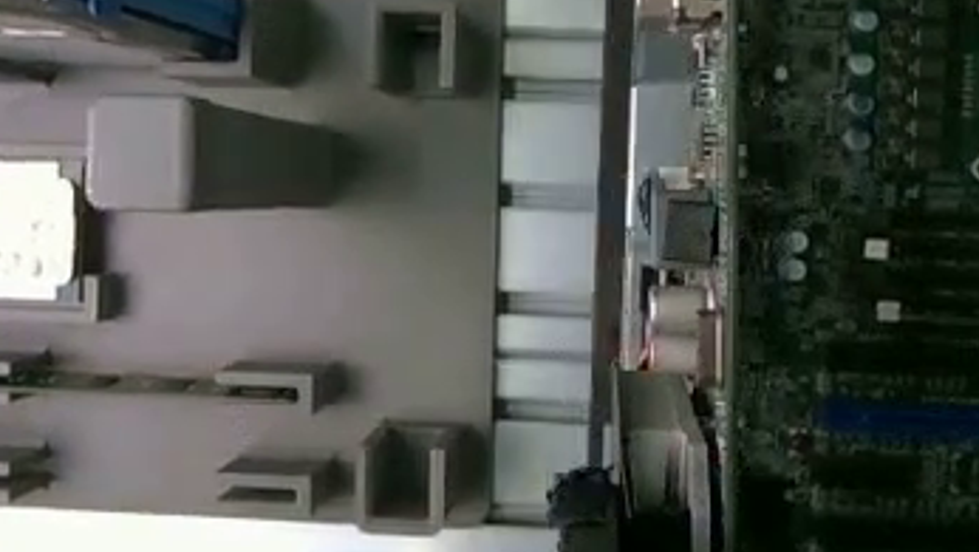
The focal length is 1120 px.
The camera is 409 mm above the tabletop.
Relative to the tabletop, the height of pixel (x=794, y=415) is 16 mm.
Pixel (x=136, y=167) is 146 mm above the tabletop.
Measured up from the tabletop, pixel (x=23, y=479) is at 19 mm.
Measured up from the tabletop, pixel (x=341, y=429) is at 0 mm.
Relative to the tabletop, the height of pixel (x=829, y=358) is 17 mm.
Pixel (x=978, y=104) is 16 mm above the tabletop.
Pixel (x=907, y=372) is 16 mm above the tabletop.
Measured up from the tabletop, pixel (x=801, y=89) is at 17 mm.
